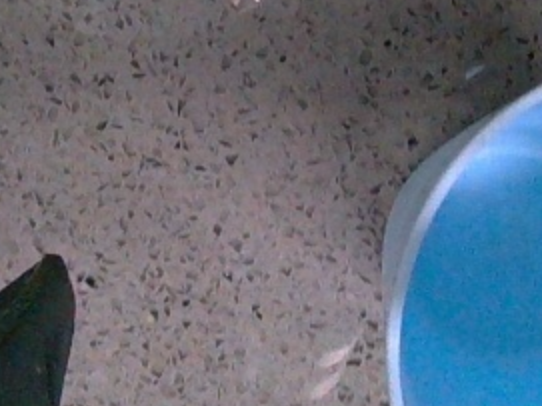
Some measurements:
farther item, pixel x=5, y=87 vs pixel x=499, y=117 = Pixel x=5, y=87.
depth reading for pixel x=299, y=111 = 0.183 metres.
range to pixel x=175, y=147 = 0.183 metres.
